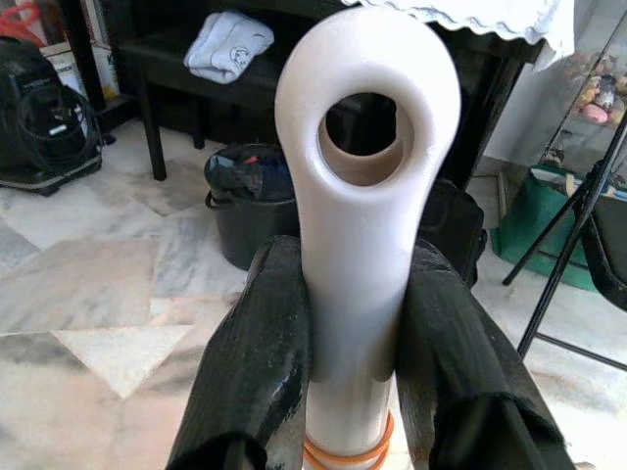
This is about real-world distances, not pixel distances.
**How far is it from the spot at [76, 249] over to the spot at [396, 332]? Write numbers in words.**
one thousand one hundred sixty-six millimetres

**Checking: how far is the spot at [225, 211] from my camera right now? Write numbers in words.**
nine hundred forty-two millimetres

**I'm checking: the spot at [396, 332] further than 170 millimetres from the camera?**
no

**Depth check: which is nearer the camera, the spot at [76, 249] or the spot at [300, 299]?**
the spot at [300, 299]

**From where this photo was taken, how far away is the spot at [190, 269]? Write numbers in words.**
one thousand thirty-nine millimetres

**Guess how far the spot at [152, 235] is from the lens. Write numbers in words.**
one thousand one hundred fifteen millimetres

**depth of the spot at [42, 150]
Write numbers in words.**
one thousand one hundred twenty-one millimetres

